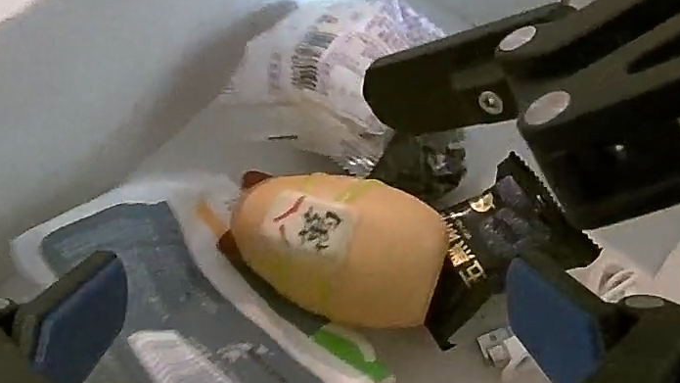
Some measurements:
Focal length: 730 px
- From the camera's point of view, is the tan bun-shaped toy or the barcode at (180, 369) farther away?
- the tan bun-shaped toy
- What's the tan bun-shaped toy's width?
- 1.8 inches
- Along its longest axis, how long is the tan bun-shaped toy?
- 2.8 inches
